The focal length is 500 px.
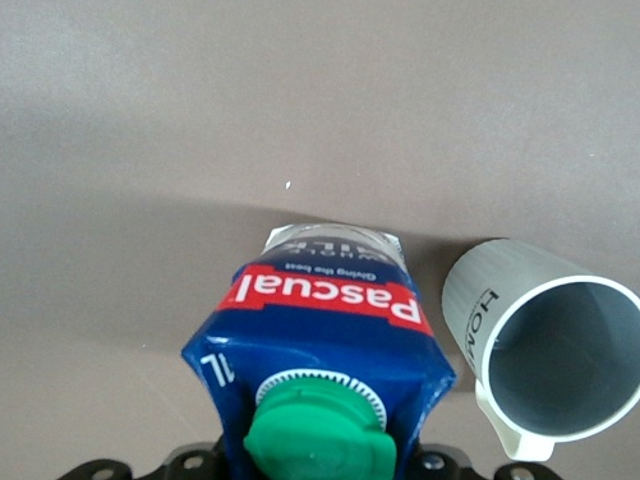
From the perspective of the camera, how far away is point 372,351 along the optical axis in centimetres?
11.0

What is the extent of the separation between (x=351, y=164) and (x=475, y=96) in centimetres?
8.1

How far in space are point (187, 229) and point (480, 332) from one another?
0.177 meters

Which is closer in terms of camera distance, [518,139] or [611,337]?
[611,337]

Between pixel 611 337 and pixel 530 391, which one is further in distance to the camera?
pixel 530 391

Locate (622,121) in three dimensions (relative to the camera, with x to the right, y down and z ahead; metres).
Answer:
(0.178, -0.070, 0.280)

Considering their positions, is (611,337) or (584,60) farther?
(584,60)

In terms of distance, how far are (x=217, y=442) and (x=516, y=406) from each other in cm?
16.5

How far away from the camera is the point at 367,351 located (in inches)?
4.32

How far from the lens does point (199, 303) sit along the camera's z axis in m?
0.306

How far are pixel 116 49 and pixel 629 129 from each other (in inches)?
11.64

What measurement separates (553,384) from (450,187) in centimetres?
12.4

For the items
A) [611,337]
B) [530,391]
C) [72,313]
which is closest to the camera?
[611,337]

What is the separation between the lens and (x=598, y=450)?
12.66 inches

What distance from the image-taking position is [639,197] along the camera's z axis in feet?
0.945

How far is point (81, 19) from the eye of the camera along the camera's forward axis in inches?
10.92

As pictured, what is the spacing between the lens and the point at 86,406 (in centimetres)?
32.1

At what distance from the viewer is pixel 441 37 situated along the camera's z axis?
0.274 meters

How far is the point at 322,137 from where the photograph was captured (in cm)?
28.6

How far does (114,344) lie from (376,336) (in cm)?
24.6

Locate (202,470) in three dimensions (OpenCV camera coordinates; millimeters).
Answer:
(-27, 53, 115)

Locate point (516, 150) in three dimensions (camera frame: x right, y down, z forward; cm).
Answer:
(11.6, -5.3, 28.5)

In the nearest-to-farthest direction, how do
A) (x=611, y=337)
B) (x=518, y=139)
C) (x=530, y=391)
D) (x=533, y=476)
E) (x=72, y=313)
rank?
1. (x=533, y=476)
2. (x=611, y=337)
3. (x=530, y=391)
4. (x=518, y=139)
5. (x=72, y=313)
